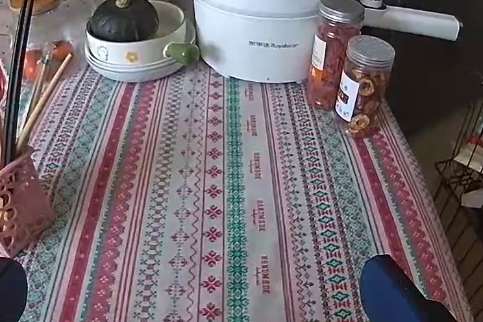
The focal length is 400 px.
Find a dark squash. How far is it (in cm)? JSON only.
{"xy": [126, 18], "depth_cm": 53.6}
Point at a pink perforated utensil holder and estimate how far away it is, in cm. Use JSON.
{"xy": [14, 206], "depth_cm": 34.2}
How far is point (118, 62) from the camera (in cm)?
54.0
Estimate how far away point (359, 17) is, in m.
0.43
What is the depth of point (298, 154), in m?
0.46
